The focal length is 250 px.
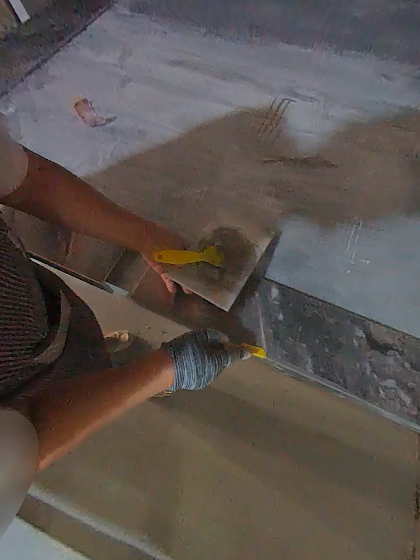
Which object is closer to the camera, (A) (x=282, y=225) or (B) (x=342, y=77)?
(A) (x=282, y=225)

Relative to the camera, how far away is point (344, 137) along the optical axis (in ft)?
2.086

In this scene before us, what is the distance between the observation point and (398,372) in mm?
410

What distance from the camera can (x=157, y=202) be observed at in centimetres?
56.0

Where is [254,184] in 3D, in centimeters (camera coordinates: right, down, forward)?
(10.6, -23.0, 58.8)

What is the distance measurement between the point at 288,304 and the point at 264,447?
96.5cm

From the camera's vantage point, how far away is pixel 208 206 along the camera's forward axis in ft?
1.835

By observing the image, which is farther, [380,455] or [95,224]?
[380,455]

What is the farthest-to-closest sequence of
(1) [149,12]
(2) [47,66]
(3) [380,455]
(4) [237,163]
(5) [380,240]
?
(3) [380,455], (1) [149,12], (2) [47,66], (4) [237,163], (5) [380,240]

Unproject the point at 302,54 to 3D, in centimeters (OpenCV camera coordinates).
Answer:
(28.2, -68.5, 74.6)

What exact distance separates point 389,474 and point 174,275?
131.1 centimetres

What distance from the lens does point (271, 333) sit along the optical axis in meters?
0.438

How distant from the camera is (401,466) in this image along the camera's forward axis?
3.541 ft

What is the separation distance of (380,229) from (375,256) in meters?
0.071

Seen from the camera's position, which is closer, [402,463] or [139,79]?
[139,79]

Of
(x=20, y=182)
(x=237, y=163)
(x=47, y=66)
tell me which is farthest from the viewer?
(x=47, y=66)

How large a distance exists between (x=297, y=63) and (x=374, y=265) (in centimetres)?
67.6

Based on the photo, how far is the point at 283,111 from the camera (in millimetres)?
682

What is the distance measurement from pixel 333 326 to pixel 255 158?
442 mm

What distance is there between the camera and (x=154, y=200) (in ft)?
1.839

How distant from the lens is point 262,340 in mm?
433

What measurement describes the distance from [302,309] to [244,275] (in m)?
0.125

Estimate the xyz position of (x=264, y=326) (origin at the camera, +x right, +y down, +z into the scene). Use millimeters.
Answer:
(99, 85, 443)
